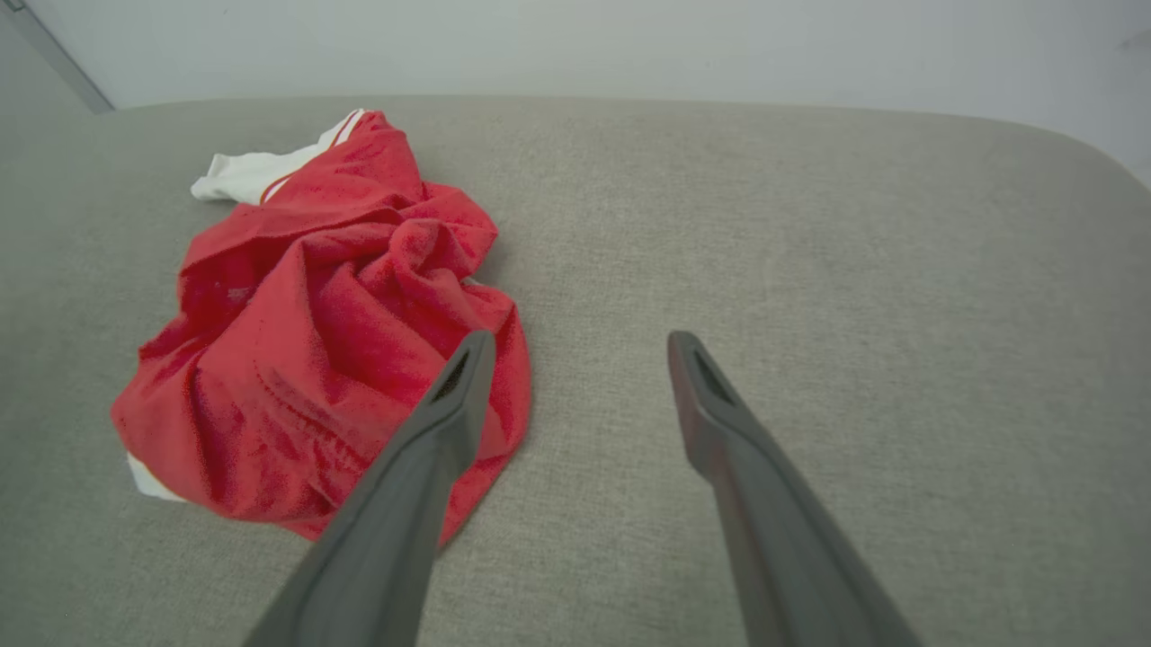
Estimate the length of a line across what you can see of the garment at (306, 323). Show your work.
Physical span ~ 15.0 cm
Opposite edges: (183, 263), (526, 432)
Span in pixels = sqrt((526 - 183)**2 + (432 - 263)**2) = 382 px
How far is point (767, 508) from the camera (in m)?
0.06
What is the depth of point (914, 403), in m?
0.19
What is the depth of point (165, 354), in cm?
16.1
